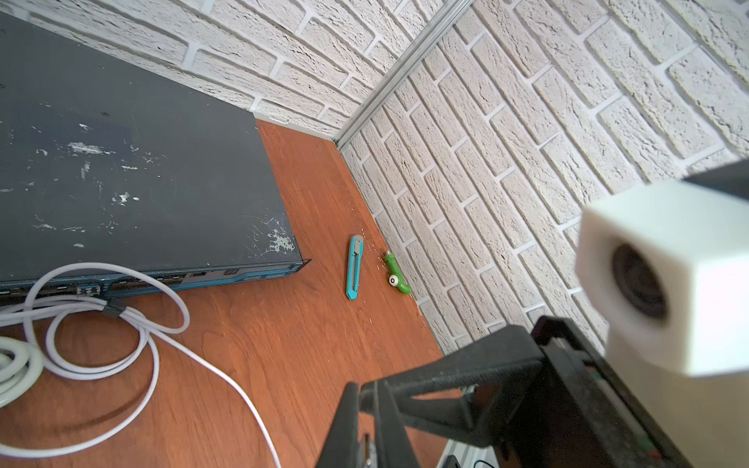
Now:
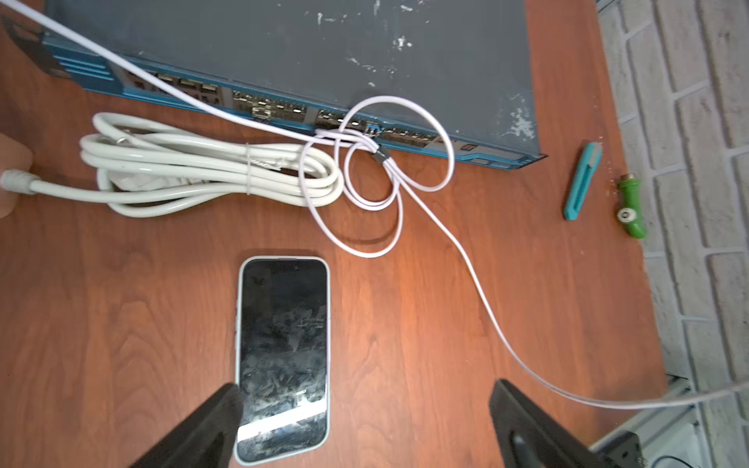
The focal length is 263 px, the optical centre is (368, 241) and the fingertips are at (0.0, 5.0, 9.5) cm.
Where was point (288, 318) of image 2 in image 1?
out of view
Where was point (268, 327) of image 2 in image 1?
out of view
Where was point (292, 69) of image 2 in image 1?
out of view
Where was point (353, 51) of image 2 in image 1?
[46, 217]
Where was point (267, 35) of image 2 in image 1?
out of view
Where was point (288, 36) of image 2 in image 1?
out of view
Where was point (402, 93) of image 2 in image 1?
[125, 246]
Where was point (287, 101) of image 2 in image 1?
out of view
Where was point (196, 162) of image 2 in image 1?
out of view
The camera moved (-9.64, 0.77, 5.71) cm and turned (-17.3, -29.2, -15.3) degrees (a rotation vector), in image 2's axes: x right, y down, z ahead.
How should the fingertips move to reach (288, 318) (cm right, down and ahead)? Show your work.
Same point in image 1: out of view, so can't triangulate
Depth by eye ≈ 22.0 cm
Right of the camera ≈ -6.7 cm
Down from the camera ≈ 6.0 cm
From the fingertips = (right, down, depth) - fingertips = (-6.7, 6.0, 22.0) - (0.0, 5.0, 9.5) = (-6.7, 1.0, 12.5) cm
Between the fingers? no
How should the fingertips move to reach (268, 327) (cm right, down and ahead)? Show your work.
Same point in image 1: out of view, so can't triangulate
Depth by eye ≈ 21.4 cm
Right of the camera ≈ -8.1 cm
Down from the camera ≈ 6.5 cm
From the fingertips = (right, down, depth) - fingertips = (-8.1, 6.5, 21.4) - (0.0, 5.0, 9.5) = (-8.1, 1.5, 11.9) cm
Between the fingers? no
